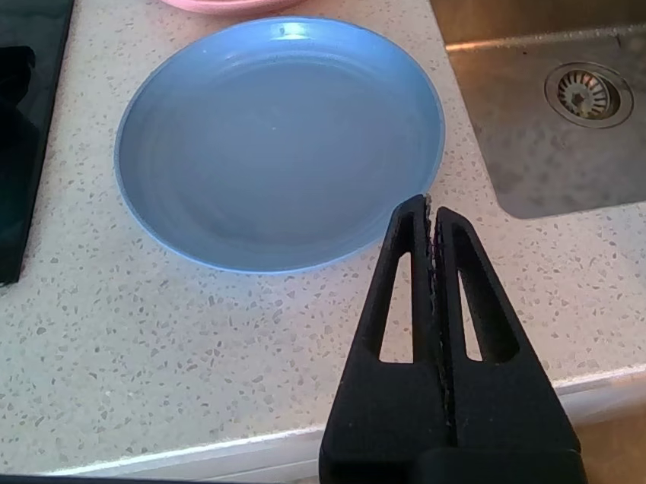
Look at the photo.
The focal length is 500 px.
| depth at the blue plate located at x=281, y=136 | 32.3cm |
| the blue plate located at x=281, y=136 est. width | 19.1cm |
